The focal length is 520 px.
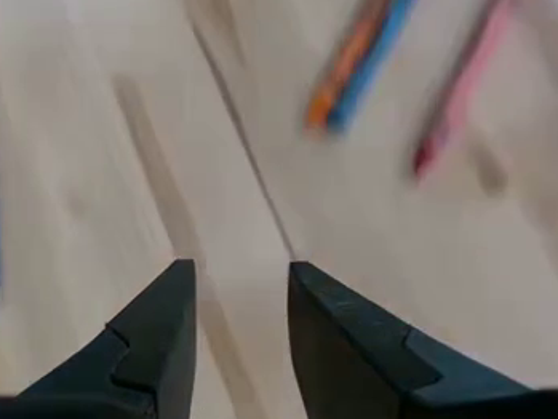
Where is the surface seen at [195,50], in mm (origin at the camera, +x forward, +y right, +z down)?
(224, -37, -70)

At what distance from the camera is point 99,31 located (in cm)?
22.8

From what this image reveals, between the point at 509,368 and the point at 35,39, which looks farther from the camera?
the point at 35,39

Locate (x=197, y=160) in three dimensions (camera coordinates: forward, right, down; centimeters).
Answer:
(21.8, -3.5, -2.1)

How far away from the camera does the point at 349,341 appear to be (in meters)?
0.076

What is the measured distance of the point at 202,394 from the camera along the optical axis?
20.6cm

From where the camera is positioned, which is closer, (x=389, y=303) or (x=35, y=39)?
(x=389, y=303)

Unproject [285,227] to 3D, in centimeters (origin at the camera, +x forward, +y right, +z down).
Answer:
(21.3, 0.2, 0.7)

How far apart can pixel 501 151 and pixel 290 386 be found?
0.401ft

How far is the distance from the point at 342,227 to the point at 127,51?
0.402 feet

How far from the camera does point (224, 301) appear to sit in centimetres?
21.0

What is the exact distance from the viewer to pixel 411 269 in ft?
0.686

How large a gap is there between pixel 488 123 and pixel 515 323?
0.250 feet

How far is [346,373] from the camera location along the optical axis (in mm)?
79

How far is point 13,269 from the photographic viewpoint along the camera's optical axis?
215mm

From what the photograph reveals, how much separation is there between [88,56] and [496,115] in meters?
0.174

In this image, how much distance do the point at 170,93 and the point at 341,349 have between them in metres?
0.170

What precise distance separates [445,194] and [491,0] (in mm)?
81

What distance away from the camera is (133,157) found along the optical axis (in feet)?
0.720

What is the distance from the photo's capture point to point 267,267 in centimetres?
21.1
